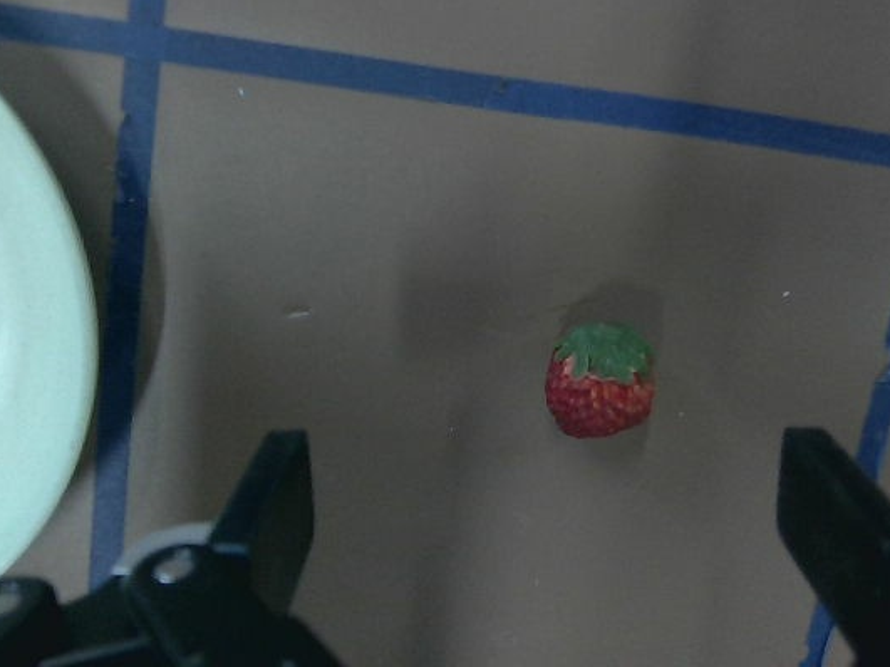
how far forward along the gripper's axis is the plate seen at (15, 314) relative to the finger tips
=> 0.06 metres
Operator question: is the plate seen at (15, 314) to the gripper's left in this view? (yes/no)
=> yes
